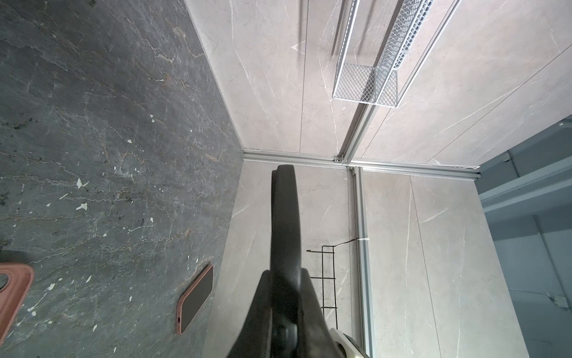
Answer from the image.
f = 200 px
> Taking depth into account, what's the distance between the surface at (x=416, y=150) and the surface at (x=402, y=325)?
A) 111.5 centimetres B) 53.9 centimetres
B)
> Need to know the nearer one: the surface at (x=327, y=68) or the surface at (x=402, y=325).
A) the surface at (x=402, y=325) B) the surface at (x=327, y=68)
B)
> How far is the surface at (x=416, y=150) from me, looking through this camera?
A) 33.3 centimetres B) 73.2 centimetres
B)
> Work out whether the surface at (x=329, y=80) or the surface at (x=161, y=152) is the more distant one.
A) the surface at (x=161, y=152) B) the surface at (x=329, y=80)
B)
